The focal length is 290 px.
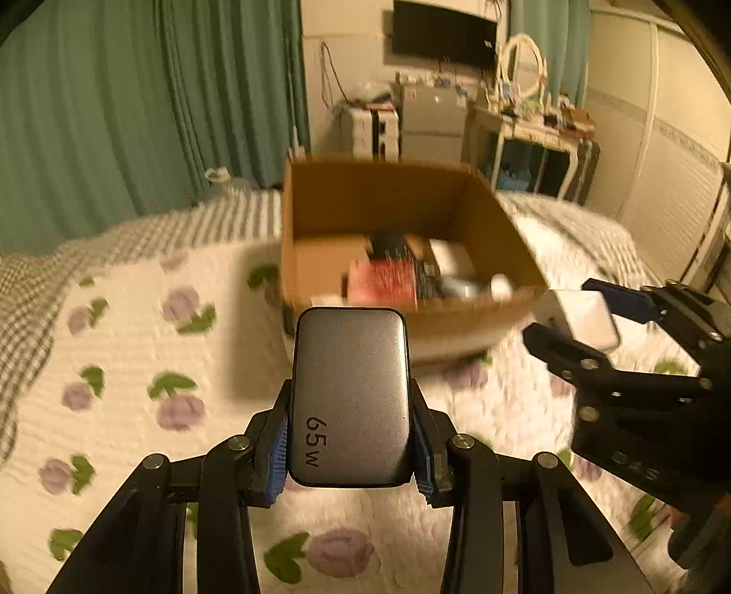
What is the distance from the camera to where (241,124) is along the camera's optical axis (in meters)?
1.670

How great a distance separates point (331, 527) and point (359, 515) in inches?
0.93

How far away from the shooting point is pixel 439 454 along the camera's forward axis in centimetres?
7.2

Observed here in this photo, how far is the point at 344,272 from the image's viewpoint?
12.99 inches

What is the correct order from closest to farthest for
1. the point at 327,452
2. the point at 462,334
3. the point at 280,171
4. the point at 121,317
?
the point at 327,452 → the point at 462,334 → the point at 121,317 → the point at 280,171

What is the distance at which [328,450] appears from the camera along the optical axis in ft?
0.278

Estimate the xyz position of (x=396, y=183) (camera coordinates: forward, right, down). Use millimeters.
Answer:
(321, 37, -132)

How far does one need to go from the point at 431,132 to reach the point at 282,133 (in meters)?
1.028

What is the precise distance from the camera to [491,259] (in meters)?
0.305

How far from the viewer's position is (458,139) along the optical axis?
1.580m

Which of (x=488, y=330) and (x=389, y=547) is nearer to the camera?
(x=389, y=547)

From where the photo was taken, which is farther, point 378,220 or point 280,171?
point 280,171

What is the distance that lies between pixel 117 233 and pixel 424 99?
1.626 meters

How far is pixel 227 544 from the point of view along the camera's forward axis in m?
0.038

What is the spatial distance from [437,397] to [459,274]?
0.145 m

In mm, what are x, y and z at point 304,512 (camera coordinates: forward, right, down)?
(179, -45, 167)

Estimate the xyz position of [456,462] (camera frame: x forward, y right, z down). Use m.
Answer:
(0.071, 0.027, 0.046)

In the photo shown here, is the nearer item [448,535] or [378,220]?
[448,535]

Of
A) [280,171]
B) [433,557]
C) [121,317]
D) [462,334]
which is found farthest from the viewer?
[280,171]

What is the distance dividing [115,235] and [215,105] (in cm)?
176.8

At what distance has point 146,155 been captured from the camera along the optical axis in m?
1.175

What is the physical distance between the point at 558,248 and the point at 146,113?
6.546 ft

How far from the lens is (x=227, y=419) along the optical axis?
8.80 inches
